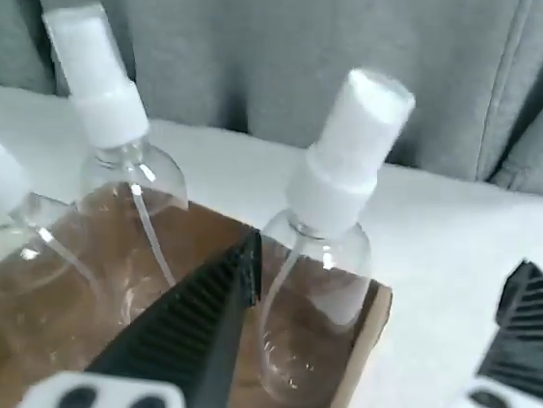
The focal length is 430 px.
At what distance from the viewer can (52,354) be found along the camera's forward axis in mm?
214

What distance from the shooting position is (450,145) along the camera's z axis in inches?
12.07

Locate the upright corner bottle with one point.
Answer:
[315, 307]

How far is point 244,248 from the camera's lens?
0.129 meters

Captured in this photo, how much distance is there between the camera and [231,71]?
0.321 meters

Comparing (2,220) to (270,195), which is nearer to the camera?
(2,220)

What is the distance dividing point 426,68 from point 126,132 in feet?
0.639

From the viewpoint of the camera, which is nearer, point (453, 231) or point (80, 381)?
point (80, 381)

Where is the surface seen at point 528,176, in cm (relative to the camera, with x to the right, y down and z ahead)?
(18.4, -2.0, 30.4)

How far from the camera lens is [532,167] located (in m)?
0.296

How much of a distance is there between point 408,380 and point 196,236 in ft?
0.425

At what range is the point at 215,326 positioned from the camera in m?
0.098

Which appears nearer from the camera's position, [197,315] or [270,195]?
[197,315]

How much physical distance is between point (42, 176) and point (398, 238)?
25.8 cm

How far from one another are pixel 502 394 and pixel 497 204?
0.952 ft

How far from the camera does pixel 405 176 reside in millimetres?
344

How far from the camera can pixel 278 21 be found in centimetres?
27.5

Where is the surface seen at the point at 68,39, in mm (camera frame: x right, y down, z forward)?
(-61, -50, 135)
